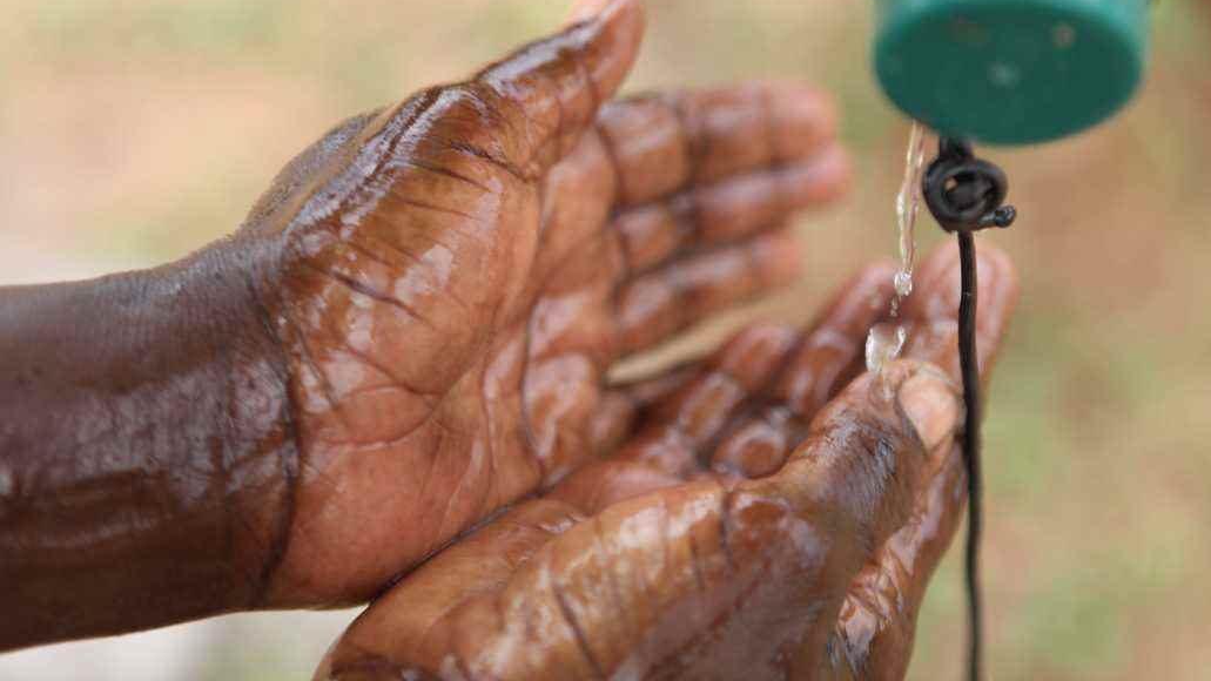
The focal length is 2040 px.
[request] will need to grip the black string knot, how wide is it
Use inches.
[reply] 0.7 inches
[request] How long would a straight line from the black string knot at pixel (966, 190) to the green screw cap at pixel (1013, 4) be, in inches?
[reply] 2.8 inches
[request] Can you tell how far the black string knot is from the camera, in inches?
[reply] 18.2 inches
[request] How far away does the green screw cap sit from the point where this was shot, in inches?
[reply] 15.8 inches
